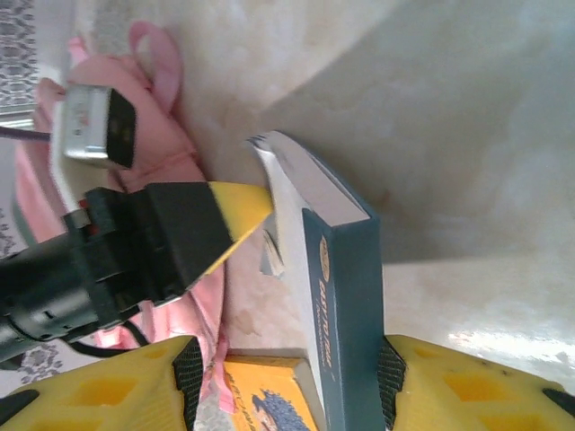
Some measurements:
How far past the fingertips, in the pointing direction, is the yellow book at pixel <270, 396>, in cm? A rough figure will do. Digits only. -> 14
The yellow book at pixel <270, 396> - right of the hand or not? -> no
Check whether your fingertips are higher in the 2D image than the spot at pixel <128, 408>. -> yes
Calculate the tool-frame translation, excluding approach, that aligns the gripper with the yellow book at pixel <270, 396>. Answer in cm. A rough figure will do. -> left 1, down 20
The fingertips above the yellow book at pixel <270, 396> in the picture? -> yes
